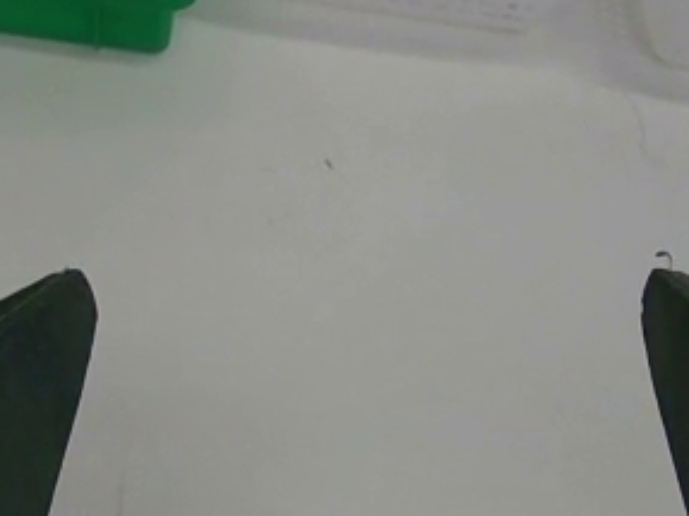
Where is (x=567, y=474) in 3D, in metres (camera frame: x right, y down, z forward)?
(0.104, 0.100, 0.443)

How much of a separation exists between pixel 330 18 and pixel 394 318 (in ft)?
0.648

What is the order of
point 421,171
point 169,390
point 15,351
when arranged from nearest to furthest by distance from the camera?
point 15,351
point 169,390
point 421,171

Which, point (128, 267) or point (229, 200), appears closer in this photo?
point (128, 267)

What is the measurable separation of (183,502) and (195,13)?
0.278 meters

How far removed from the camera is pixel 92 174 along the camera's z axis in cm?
47.4

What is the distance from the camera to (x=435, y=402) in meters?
0.449

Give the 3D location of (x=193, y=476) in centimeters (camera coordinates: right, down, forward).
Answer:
(-6.4, 9.2, 41.1)

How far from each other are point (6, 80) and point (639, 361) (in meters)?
0.359

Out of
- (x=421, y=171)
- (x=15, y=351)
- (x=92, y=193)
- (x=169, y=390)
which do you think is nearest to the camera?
(x=15, y=351)

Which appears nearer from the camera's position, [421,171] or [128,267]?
[128,267]

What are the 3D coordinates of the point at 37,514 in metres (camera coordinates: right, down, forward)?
(-0.041, 0.034, 0.130)

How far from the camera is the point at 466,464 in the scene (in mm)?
437

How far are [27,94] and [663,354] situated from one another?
0.421 m

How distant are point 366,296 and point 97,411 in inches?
5.40

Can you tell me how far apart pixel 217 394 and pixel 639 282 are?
0.767 feet

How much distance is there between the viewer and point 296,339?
17.77 inches

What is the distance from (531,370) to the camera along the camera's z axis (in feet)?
1.533

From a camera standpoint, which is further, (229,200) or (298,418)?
(229,200)

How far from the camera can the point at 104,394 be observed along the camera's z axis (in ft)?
1.380

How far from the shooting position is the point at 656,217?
530 mm

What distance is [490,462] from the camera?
17.32 inches

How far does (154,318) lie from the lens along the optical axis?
1.451 feet
